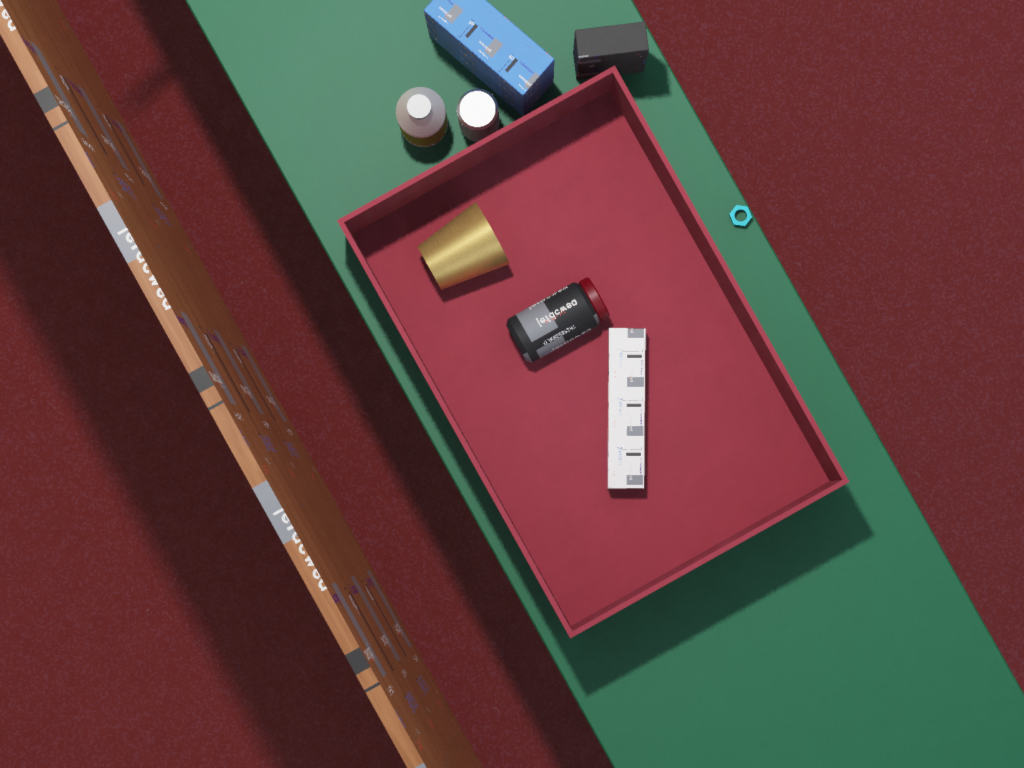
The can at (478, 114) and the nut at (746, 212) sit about 0.39 metres from each other.
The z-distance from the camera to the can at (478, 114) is 3.85 metres.
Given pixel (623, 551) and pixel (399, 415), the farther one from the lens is pixel (399, 415).
